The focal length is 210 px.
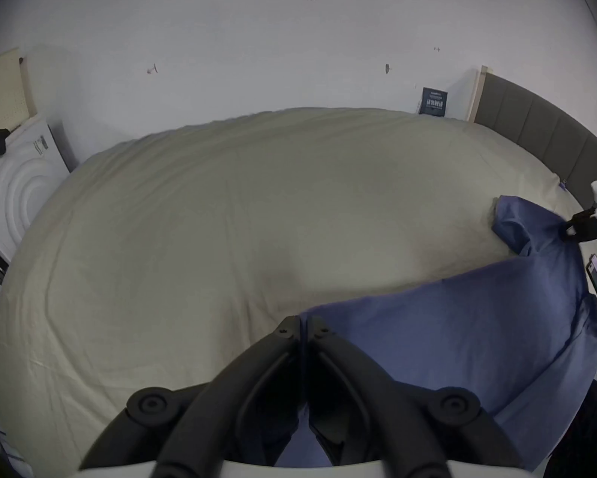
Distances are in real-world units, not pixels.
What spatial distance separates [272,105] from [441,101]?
86.4 cm

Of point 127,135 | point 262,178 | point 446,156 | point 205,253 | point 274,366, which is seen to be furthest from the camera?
point 127,135

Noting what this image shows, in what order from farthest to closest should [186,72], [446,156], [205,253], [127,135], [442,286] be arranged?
[127,135], [186,72], [446,156], [205,253], [442,286]

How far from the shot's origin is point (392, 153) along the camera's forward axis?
0.449 meters

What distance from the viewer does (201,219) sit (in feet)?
1.045

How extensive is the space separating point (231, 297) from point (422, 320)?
0.204 meters

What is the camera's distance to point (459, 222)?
0.298 m

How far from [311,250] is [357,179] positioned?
0.612 feet

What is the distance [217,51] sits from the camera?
54.5cm

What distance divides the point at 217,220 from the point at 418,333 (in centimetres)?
30.2

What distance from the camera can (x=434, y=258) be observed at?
0.842 feet

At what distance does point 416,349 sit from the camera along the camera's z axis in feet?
0.513

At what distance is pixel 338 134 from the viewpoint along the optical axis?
0.519m

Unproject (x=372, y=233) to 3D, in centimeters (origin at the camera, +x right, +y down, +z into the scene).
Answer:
(10.5, -0.8, 29.1)

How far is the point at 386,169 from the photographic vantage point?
401 millimetres

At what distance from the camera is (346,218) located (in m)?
0.312

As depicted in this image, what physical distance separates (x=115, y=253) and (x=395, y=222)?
18.19 inches

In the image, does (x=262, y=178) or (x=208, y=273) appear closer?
(x=208, y=273)

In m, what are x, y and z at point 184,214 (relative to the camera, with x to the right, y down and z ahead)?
(-0.193, -0.040, 0.327)

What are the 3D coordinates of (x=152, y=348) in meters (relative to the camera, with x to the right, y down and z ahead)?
(-0.168, 0.129, 0.189)

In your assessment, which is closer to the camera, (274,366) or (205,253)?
(274,366)

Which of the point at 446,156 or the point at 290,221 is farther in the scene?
the point at 446,156

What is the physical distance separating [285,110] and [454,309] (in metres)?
0.790
